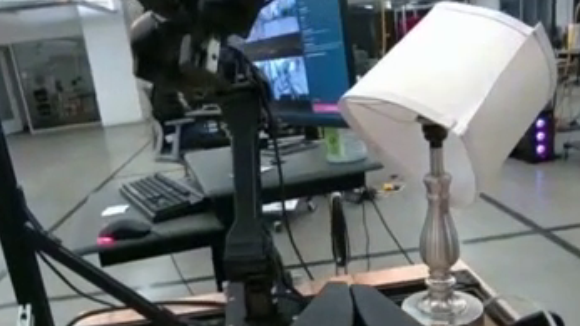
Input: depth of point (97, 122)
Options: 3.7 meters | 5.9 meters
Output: 5.9 meters
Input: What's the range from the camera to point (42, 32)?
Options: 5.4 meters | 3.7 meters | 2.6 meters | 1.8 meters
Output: 5.4 meters
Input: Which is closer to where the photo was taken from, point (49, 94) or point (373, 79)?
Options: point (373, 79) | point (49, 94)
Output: point (373, 79)
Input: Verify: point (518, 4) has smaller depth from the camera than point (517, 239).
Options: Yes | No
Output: No
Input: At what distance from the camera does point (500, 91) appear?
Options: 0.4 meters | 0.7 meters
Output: 0.7 meters
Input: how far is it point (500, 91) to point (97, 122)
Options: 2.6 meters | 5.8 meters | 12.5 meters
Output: 5.8 meters
